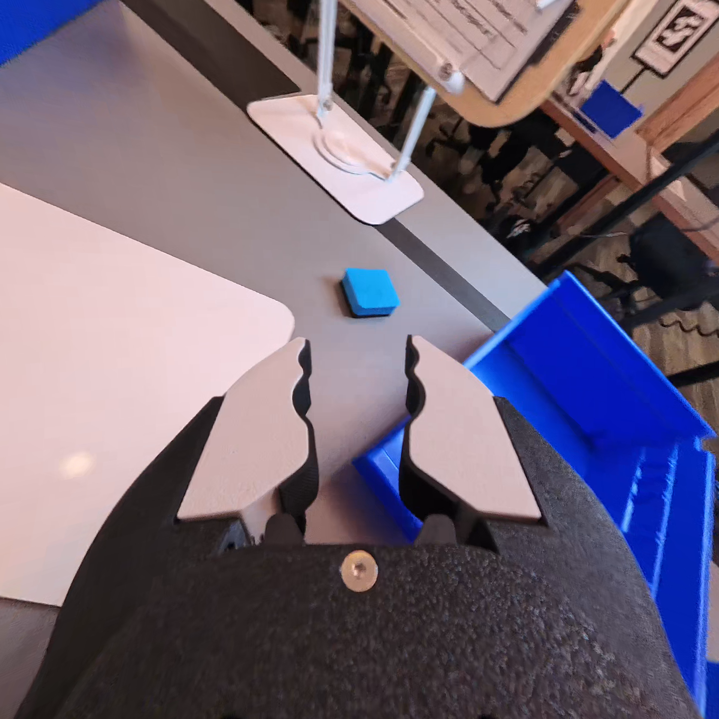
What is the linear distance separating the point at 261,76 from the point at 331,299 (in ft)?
1.241

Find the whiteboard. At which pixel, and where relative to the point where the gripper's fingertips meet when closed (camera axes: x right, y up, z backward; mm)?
[117,330], offset (-174, 12, -73)

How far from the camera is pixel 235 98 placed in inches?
15.15

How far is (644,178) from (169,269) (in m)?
1.698

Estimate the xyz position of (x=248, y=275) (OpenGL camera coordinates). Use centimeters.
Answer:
(-10.4, 7.8, -28.1)

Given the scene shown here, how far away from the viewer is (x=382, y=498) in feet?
0.754

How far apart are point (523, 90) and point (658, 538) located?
389 millimetres

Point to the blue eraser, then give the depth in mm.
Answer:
(370,292), 307 mm

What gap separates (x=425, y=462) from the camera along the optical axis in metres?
0.072

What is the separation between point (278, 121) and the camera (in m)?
0.393

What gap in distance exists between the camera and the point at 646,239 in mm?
1582

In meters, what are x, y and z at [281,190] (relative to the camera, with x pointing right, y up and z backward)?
(-0.090, 0.194, -0.347)

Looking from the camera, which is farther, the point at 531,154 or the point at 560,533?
the point at 531,154

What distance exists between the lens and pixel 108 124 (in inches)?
11.41

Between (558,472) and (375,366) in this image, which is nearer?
(558,472)

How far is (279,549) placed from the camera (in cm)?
5.2

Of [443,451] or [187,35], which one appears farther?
[187,35]

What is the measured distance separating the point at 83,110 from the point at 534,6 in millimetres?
404

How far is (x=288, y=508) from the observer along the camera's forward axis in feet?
0.230
